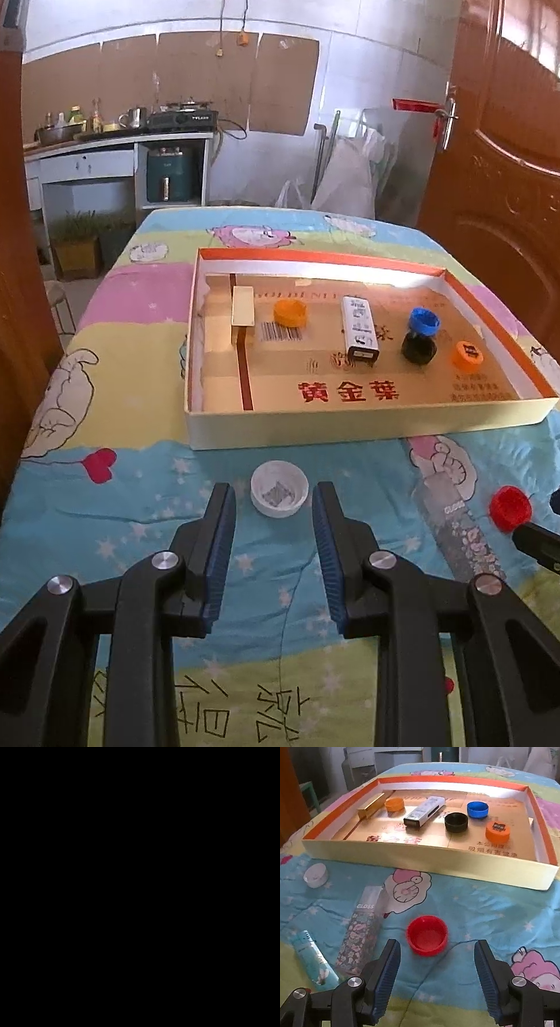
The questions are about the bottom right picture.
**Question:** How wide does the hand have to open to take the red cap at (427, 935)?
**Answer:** About 3.1 cm, judging by the image.

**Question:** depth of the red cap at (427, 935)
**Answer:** Roughly 14.6 cm.

